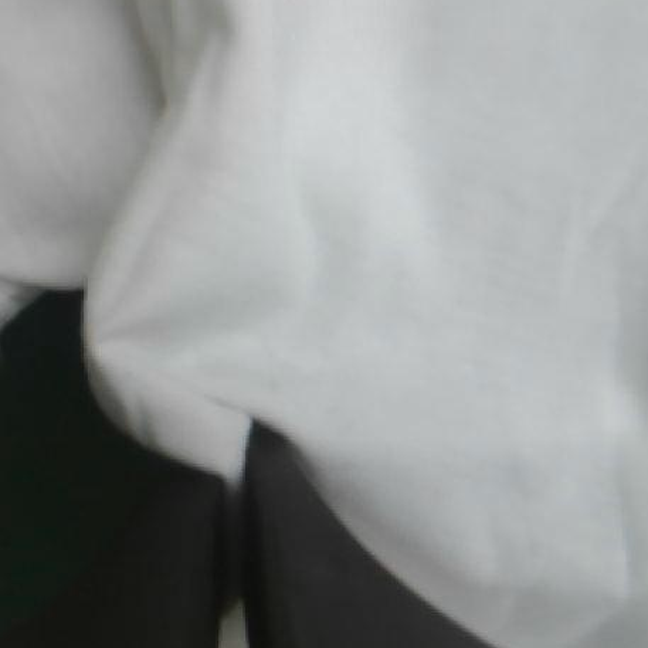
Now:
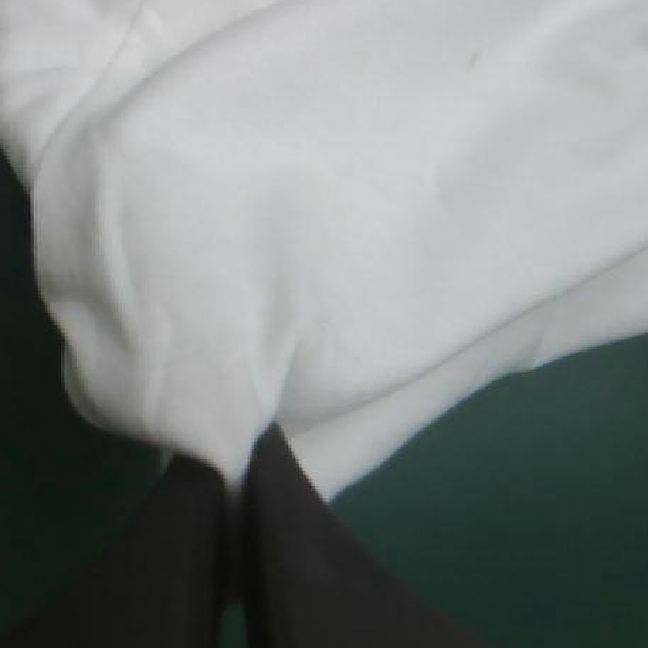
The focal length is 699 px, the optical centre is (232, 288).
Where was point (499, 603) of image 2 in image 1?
out of view
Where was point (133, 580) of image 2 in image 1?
on the gripper
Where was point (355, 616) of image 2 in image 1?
on the gripper
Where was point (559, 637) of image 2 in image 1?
out of view
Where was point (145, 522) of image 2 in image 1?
on the gripper
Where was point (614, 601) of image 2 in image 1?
out of view
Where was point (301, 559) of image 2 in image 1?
on the gripper
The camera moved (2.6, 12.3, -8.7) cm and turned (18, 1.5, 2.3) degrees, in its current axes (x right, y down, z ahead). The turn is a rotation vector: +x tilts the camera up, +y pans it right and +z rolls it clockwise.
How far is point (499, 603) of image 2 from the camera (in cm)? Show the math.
In image 1: out of view, so can't triangulate
Depth by eye ≈ 21.7 cm
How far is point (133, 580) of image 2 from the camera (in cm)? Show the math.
In image 1: it moves with the camera, so can't triangulate
Depth by eye ≈ 7.2 cm
